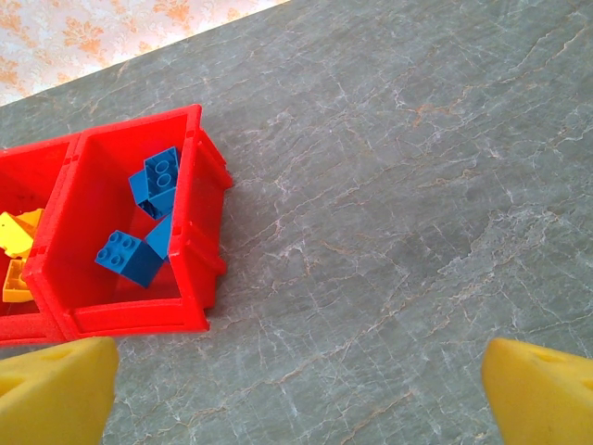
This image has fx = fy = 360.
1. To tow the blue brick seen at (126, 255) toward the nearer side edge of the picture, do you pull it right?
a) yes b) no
b
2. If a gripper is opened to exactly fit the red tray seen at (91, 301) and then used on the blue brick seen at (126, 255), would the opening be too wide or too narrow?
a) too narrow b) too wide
b
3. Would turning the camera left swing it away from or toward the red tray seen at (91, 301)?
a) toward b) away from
a
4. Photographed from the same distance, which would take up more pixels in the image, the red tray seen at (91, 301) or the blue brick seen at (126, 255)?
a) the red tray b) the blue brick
a
